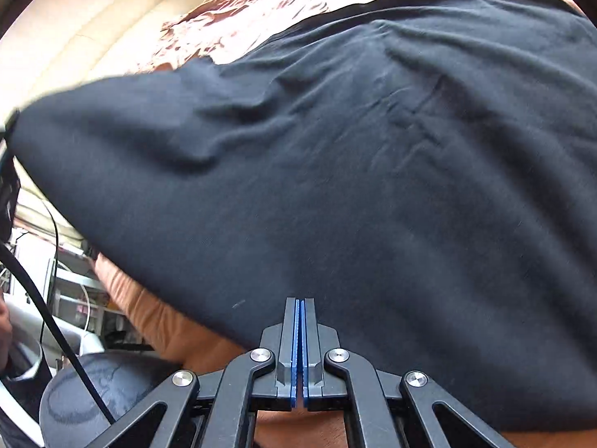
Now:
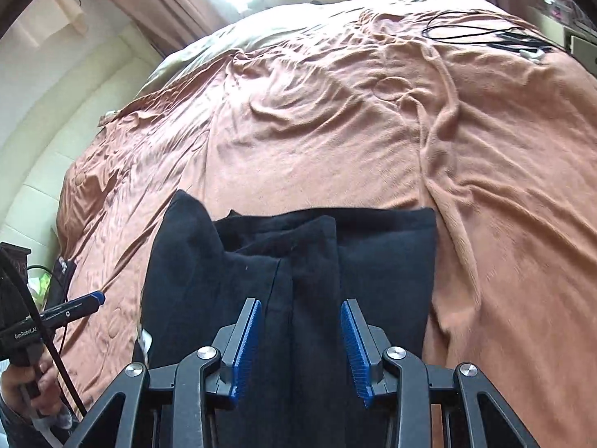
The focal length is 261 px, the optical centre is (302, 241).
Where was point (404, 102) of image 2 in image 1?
out of view
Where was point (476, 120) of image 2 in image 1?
out of view
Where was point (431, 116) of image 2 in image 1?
out of view
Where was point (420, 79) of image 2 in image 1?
out of view
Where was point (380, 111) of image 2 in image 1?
out of view
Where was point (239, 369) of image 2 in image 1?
on the gripper
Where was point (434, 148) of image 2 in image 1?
out of view
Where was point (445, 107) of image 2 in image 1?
out of view
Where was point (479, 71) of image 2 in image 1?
out of view
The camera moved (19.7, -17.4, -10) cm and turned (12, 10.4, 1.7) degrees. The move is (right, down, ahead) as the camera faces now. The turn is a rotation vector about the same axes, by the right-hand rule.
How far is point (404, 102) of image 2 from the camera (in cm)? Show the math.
Same point in image 1: out of view, so can't triangulate
Depth by eye ≈ 26.4 cm
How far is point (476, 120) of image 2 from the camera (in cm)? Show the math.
Same point in image 1: out of view, so can't triangulate
Depth by eye ≈ 21.6 cm
